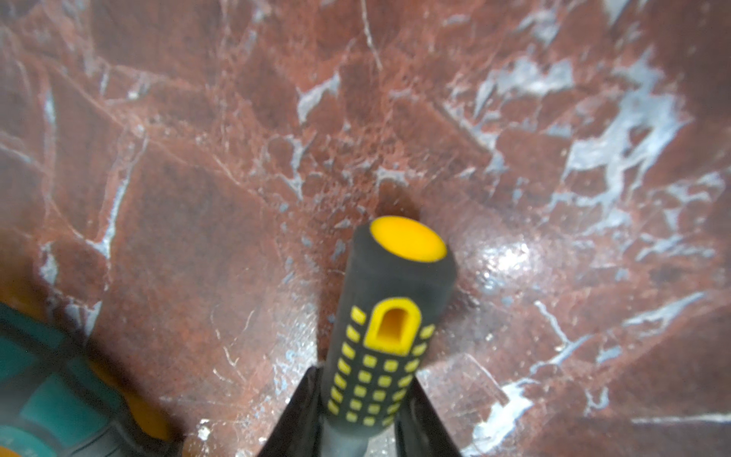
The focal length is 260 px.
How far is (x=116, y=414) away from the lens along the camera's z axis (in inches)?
4.18

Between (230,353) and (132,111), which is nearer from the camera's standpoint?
(132,111)

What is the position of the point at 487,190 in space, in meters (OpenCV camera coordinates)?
(0.037, -0.010, 0.073)

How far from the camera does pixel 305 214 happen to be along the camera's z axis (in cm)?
8.1

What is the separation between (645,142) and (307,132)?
88 mm

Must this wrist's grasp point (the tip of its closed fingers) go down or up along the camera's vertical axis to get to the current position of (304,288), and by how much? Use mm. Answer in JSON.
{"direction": "up", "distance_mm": 31}

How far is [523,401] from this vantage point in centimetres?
9.7

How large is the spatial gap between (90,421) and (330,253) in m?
0.11

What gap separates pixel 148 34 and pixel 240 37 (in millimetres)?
25

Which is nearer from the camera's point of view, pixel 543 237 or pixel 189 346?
pixel 543 237

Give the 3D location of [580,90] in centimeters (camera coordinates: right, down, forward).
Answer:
(5.5, -3.2, 6.3)

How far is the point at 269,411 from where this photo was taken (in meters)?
0.11

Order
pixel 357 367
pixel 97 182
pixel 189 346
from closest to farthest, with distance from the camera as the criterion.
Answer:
1. pixel 357 367
2. pixel 97 182
3. pixel 189 346

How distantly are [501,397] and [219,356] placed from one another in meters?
0.11

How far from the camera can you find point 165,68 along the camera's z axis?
0.07 metres

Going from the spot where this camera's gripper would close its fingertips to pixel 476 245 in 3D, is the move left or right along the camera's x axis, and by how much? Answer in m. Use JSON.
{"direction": "right", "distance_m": 0.036}

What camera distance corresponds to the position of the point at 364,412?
0.07 m

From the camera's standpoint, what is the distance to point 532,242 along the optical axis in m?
0.08

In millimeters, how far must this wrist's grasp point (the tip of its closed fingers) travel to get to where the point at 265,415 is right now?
52

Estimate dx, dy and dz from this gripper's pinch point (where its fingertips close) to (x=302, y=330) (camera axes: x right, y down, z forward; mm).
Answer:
(-21, -15, 1)

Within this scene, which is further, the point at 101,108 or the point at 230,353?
the point at 230,353

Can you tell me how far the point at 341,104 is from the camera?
0.07m

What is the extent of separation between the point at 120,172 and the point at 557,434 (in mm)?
181

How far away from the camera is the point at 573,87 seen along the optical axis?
0.06 metres

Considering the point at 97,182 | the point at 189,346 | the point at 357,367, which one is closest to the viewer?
the point at 357,367

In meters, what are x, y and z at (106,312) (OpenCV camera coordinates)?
(-0.101, 0.031, 0.103)

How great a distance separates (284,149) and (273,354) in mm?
74
